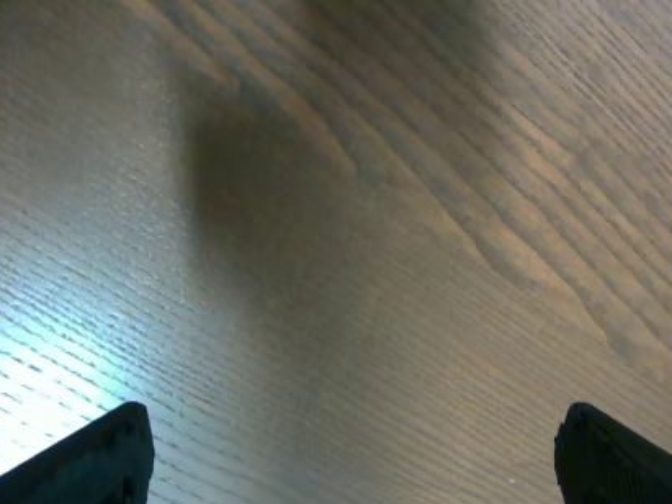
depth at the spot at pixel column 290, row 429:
22.8 cm
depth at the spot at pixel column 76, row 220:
19.9 cm
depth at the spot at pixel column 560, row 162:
25.7 cm
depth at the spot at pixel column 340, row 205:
22.7 cm
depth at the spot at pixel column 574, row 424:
9.0 cm
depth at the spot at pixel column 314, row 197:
22.4 cm
